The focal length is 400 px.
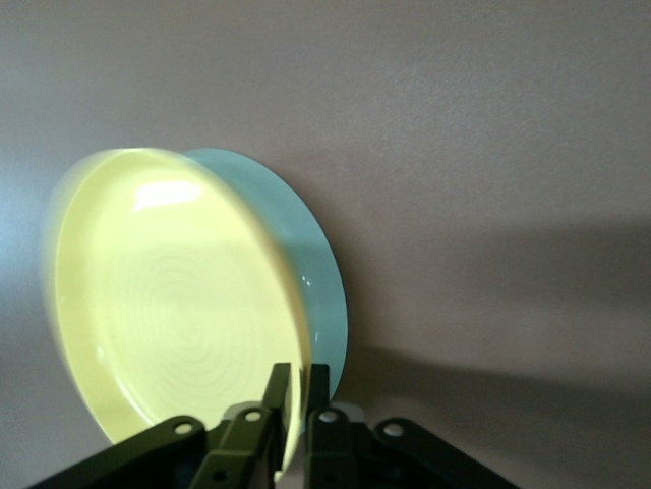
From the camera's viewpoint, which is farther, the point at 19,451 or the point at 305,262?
the point at 19,451

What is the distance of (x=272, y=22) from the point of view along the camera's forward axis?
195 millimetres

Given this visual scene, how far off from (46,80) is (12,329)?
237mm

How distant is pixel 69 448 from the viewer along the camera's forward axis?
1.153 feet

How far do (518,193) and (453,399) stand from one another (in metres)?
0.094

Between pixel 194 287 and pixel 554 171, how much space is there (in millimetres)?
177

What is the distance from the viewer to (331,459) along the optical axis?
9.3 centimetres

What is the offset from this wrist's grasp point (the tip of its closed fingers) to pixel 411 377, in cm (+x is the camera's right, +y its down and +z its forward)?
(5.0, 0.2, 2.1)

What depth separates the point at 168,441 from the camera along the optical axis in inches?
4.12

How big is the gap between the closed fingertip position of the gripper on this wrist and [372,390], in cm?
4.7

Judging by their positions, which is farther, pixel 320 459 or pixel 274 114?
pixel 274 114

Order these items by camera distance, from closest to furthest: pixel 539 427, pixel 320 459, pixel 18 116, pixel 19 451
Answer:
pixel 320 459, pixel 539 427, pixel 18 116, pixel 19 451

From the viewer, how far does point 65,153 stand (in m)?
0.295

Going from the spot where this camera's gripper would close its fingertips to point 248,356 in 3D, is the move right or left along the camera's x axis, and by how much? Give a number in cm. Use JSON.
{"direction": "left", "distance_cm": 3.0}

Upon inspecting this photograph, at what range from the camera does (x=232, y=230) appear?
193 mm

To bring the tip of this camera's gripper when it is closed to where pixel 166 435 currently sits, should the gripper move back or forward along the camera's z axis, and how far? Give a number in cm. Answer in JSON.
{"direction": "back", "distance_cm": 5.7}

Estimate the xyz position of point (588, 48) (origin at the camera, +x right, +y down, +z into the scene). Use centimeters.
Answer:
(9.1, -6.9, 13.6)

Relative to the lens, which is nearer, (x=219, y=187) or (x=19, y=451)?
(x=219, y=187)

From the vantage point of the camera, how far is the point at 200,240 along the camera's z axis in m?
0.204

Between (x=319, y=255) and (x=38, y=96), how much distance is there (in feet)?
0.903

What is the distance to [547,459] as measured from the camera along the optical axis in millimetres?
160

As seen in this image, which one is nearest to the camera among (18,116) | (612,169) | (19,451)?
(612,169)

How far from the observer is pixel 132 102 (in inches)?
9.89

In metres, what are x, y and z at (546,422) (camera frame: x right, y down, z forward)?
(0.089, 0.072, 0.159)

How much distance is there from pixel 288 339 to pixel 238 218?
0.204ft

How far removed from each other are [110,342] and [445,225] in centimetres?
21.8

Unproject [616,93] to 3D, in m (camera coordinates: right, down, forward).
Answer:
(0.099, -0.052, 0.134)
